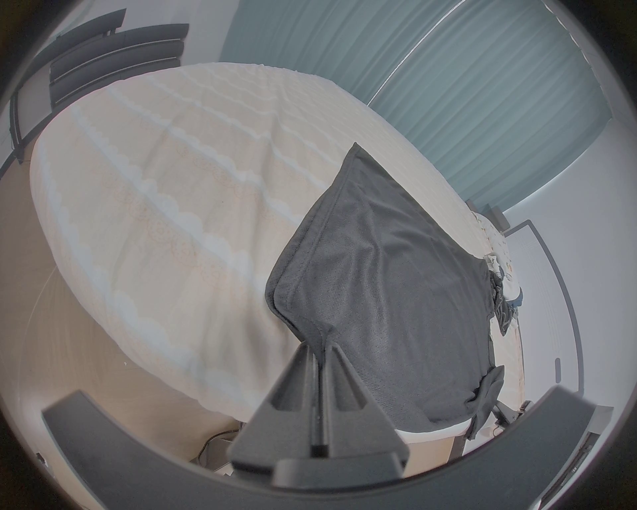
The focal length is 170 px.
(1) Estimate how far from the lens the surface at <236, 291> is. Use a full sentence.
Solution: The camera is separated from the surface at <236, 291> by 0.113 meters.
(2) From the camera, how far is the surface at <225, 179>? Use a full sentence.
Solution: The camera is separated from the surface at <225, 179> by 0.145 meters.
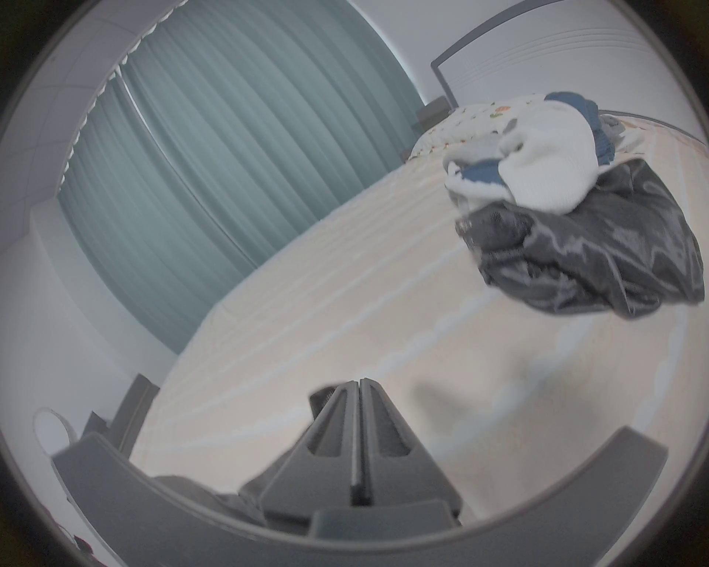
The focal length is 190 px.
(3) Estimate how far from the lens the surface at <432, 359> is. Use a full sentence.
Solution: The camera is separated from the surface at <432, 359> by 0.136 meters.
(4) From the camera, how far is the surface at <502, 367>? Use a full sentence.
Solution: The camera is separated from the surface at <502, 367> by 0.101 meters.
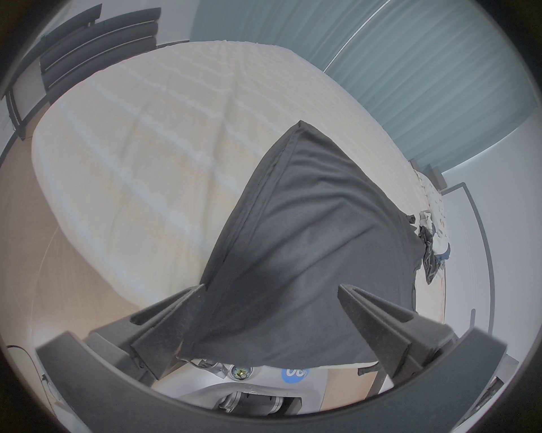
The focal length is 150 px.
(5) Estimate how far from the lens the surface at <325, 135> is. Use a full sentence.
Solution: The camera is separated from the surface at <325, 135> by 0.300 meters.
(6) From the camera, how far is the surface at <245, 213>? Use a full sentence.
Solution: The camera is separated from the surface at <245, 213> by 0.167 meters.
